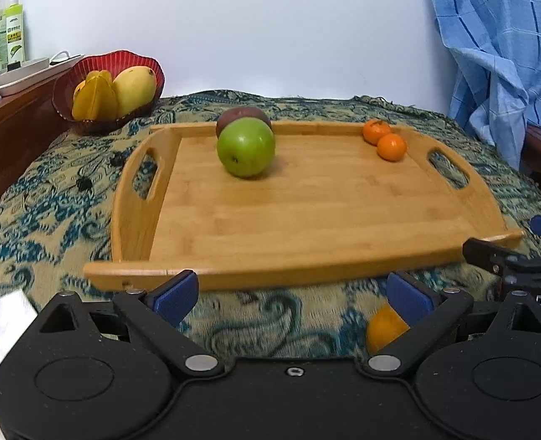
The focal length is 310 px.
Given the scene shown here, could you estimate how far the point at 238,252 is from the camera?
23.5cm

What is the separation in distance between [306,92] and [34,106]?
0.612m

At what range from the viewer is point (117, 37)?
1.924ft

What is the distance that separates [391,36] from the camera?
64.5 centimetres

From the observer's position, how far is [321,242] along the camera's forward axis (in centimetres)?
24.7

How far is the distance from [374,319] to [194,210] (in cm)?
17.6

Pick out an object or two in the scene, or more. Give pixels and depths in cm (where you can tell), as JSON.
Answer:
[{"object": "green apple", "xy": [246, 147], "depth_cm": 28.3}, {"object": "wooden shelf", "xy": [3, 117]}, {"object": "blue checked cloth", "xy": [518, 46], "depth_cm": 50.1}, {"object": "dark purple fruit", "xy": [229, 117]}, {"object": "red bowl", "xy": [116, 61], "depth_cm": 52.4}, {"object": "wooden tray", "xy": [317, 209], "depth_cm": 28.0}]

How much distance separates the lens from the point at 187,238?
0.244 metres

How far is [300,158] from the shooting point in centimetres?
35.2

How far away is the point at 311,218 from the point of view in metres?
0.269

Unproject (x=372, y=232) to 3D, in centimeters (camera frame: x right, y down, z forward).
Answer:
(8.7, 1.1, 25.7)

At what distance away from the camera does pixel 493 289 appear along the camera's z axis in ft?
0.710

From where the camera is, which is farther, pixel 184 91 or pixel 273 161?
pixel 184 91

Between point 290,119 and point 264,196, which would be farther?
point 290,119

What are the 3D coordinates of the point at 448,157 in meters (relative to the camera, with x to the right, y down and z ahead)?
(0.215, -0.073, 0.329)

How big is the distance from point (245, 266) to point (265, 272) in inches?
0.52

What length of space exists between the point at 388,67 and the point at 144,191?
684 millimetres

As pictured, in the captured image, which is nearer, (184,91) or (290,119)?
(290,119)
